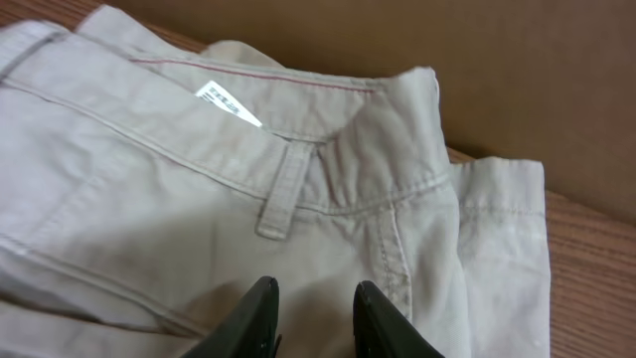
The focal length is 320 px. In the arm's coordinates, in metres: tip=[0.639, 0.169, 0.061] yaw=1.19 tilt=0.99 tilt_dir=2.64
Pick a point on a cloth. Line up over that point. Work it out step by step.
Cloth: at (171, 202)
Going straight down, the gripper lands at: (299, 313)
Gap right in the picture: about -0.058 m
Gap up in the picture: about 0.042 m
Picture right, in the arm's axes = (cos(yaw), sin(yaw)) = (cos(1.19), sin(1.19)) = (0.372, 0.928)
Picture up, in the arm's axes = (-sin(yaw), cos(yaw)) = (-0.928, 0.372)
Move = gap right * picture right + gap up * picture up = -0.058 * (0.372, 0.928) + 0.042 * (-0.928, 0.372) = (-0.061, -0.038) m
New position = tip + move = (0.639, 0.169) + (-0.061, -0.038) = (0.578, 0.131) m
Distance to move = sqrt((-0.061)^2 + (-0.038)^2) = 0.072 m
Already lined up (within 0.02 m)? 0.072 >= 0.02, so no
